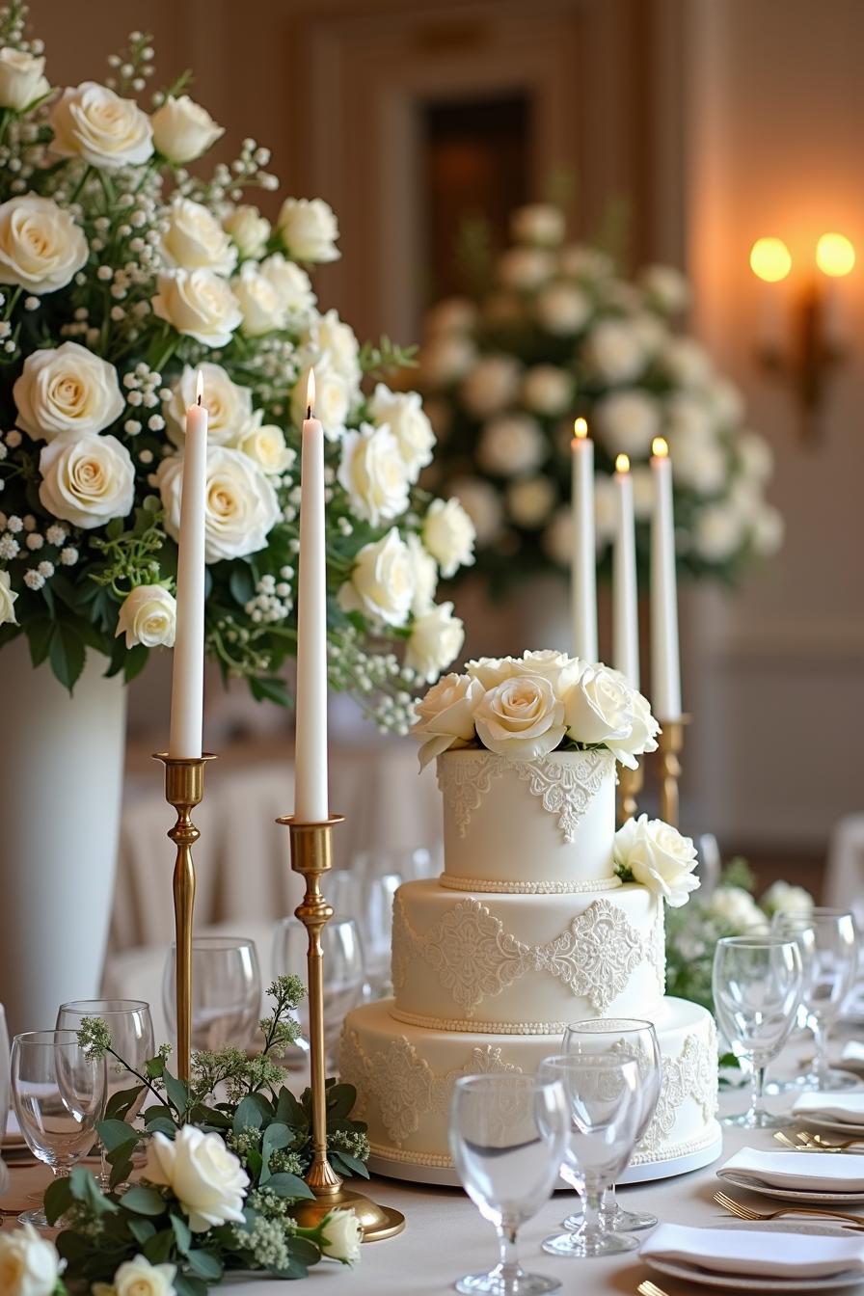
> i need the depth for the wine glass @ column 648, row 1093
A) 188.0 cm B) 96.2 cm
A
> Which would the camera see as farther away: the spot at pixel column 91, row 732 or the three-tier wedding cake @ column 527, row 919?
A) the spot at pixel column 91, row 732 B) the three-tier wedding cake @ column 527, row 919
A
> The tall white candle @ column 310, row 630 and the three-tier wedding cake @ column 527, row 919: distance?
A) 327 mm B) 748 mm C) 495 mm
A
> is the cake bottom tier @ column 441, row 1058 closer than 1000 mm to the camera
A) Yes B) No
B
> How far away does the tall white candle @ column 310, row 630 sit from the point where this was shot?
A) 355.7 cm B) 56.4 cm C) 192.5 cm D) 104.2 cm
C
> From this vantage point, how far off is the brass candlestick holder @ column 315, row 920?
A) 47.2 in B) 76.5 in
B
